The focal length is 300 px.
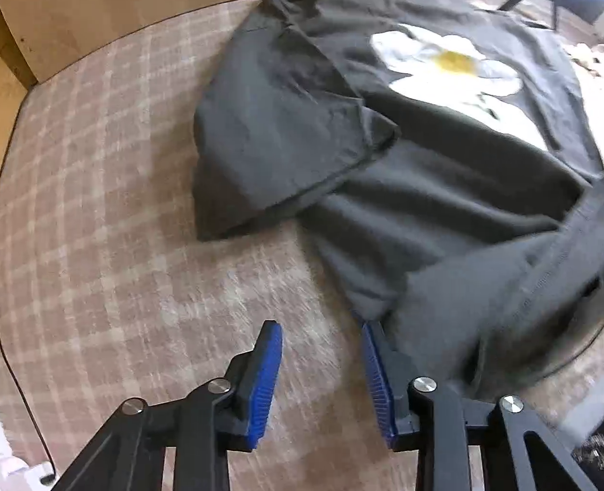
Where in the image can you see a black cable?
(8,361)

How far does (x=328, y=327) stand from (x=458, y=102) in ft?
0.772

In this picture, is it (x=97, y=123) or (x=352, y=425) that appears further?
(x=97, y=123)

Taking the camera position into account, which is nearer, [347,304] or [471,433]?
[471,433]

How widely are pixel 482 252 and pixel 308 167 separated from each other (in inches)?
5.45

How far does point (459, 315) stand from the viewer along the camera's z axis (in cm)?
15.9

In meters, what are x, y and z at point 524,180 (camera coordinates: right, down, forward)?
(0.190, -0.057, 0.198)

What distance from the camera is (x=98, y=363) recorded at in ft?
0.549

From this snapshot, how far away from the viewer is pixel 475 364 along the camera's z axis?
15.9cm

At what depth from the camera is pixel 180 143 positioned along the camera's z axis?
8.14 inches

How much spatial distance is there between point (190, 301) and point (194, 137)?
121 millimetres

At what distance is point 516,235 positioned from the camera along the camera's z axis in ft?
0.635

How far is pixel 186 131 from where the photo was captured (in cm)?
20.9

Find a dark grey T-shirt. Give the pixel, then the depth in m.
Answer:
(423, 155), 0.214 m

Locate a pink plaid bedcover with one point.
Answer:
(110, 212)

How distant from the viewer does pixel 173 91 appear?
219mm

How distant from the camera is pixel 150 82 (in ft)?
0.725

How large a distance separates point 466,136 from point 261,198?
0.559 ft

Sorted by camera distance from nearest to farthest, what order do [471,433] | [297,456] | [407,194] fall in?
[471,433] < [297,456] < [407,194]

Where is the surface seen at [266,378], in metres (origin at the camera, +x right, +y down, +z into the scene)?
(-0.012, 0.044, 0.091)
